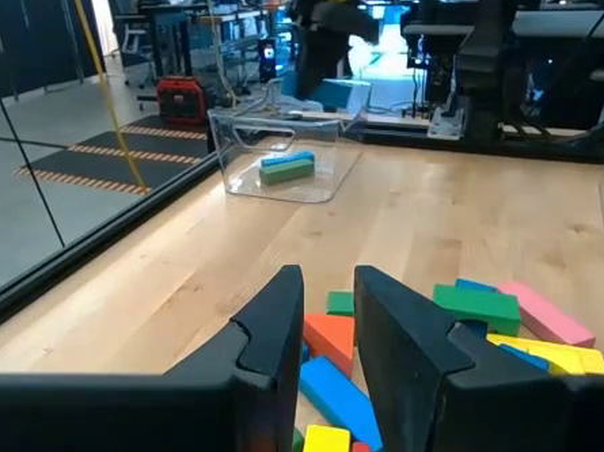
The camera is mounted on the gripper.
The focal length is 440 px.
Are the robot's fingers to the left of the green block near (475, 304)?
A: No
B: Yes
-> B
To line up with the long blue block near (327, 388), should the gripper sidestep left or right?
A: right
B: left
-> A
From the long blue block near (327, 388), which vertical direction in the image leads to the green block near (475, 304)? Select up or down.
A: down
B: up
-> B
